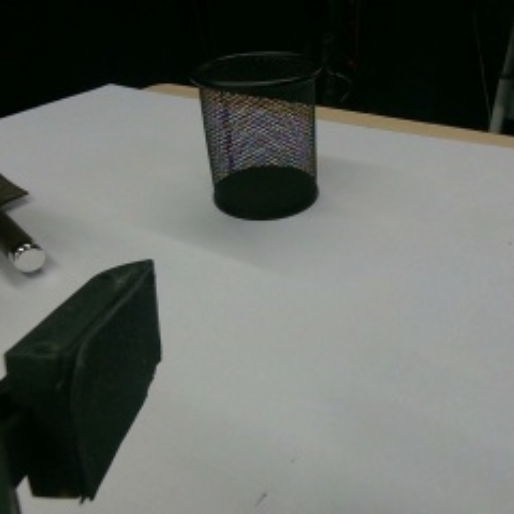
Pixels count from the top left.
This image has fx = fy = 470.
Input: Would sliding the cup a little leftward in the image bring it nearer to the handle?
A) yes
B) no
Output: A
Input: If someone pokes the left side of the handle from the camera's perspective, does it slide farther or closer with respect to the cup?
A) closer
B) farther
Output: A
